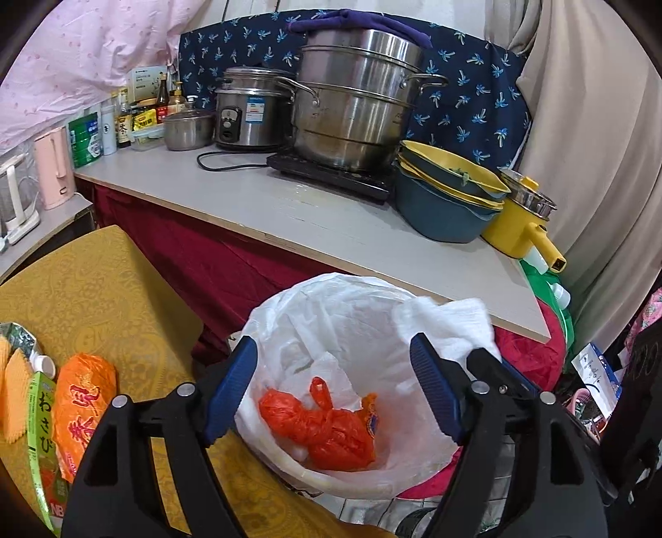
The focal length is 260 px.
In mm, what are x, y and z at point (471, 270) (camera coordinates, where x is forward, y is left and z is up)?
(394, -241, -3)

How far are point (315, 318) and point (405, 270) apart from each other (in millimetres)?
141

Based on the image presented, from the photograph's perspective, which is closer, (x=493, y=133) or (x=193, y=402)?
(x=193, y=402)

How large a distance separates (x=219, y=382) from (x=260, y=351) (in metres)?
0.174

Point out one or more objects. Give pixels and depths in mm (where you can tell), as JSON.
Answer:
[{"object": "yellow pot", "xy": [521, 227], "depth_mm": 426}, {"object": "thin white bag", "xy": [331, 314], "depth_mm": 342}, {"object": "green carton", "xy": [41, 439]}, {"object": "rice cooker", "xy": [248, 111], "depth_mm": 566}, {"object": "white bin", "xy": [372, 480]}, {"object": "orange plastic bag", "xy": [327, 426], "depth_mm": 261}]

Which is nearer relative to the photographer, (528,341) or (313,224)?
(313,224)

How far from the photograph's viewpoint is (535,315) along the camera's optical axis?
0.332m

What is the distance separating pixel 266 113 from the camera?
1.933 feet

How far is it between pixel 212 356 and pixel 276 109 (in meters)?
0.880

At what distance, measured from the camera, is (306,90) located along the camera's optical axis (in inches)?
15.19

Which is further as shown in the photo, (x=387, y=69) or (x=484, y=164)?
(x=484, y=164)

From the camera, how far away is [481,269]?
40.4 cm

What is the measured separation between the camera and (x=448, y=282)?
1.155ft

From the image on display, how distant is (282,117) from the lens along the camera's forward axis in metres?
0.638

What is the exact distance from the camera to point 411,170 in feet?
1.311

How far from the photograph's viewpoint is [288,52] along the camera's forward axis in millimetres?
636

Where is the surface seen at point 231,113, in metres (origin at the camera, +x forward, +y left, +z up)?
(0.561, 0.273, 0.421)

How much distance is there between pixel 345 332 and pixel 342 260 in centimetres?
10.8
